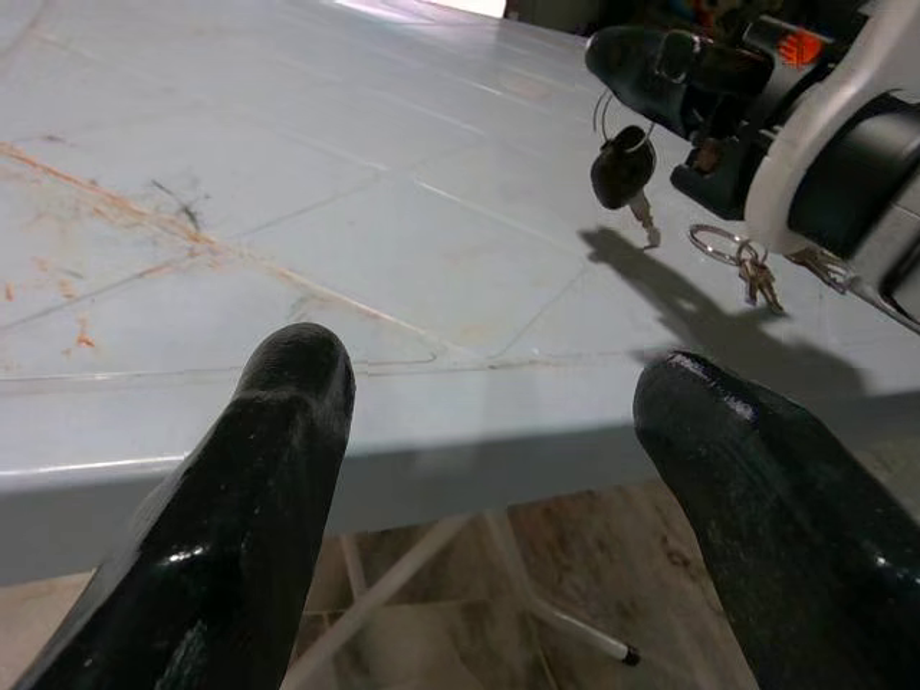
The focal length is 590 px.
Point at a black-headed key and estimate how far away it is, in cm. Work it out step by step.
Location: (624, 168)
Edges: (593, 187), (644, 186)
Span in pixels = √((644 − 593)² + (187 − 186)²) = 51 px
True span ≈ 2.3 cm
Distance from the camera = focal length × true span ÷ span in pixels = 590 × 2.3 ÷ 51 = 26.6 cm
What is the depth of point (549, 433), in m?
0.194
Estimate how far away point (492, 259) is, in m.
0.267
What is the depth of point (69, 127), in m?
0.272
